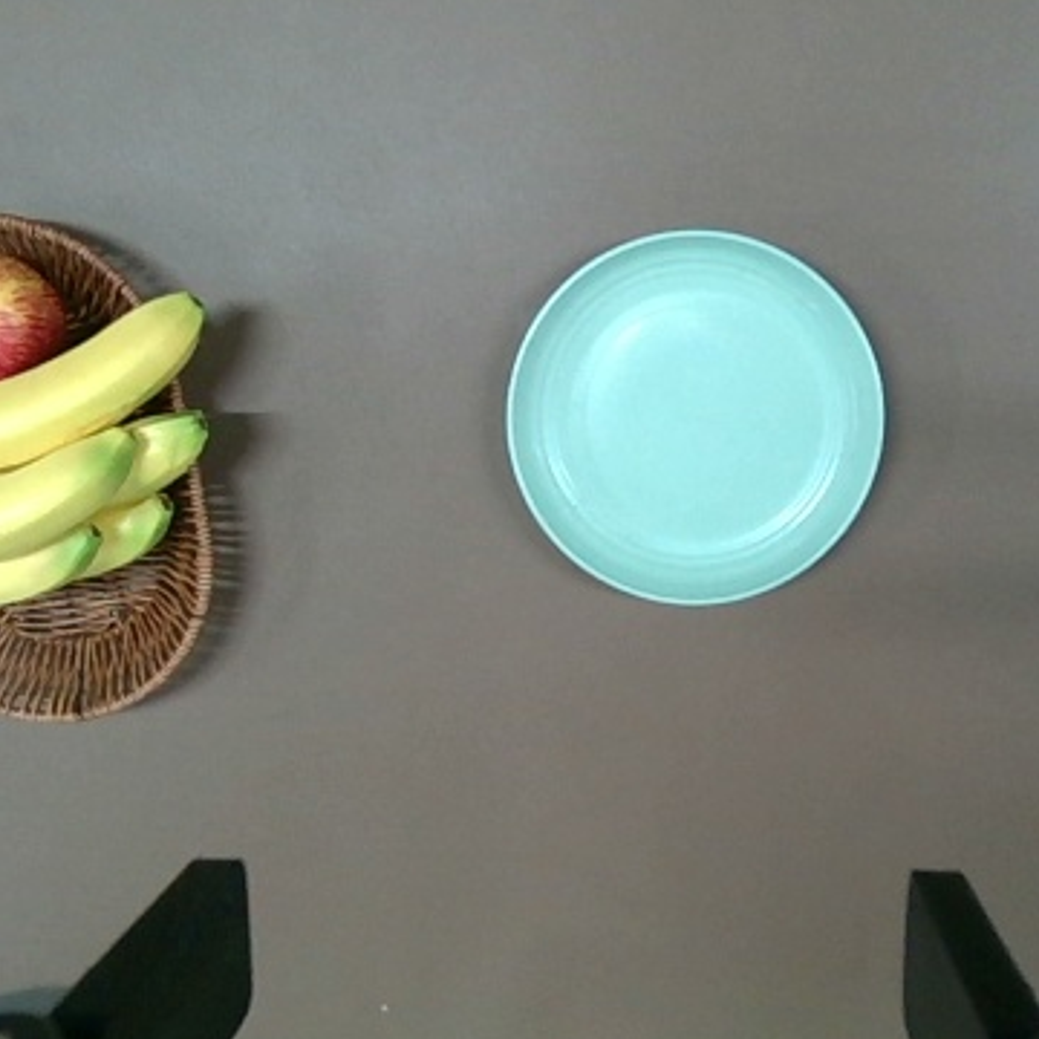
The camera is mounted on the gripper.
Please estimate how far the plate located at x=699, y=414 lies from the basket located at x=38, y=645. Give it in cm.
Roughly 40.3 centimetres

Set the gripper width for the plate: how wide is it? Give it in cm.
Roughly 20.1 centimetres

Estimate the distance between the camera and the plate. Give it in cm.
Roughly 60.9 centimetres

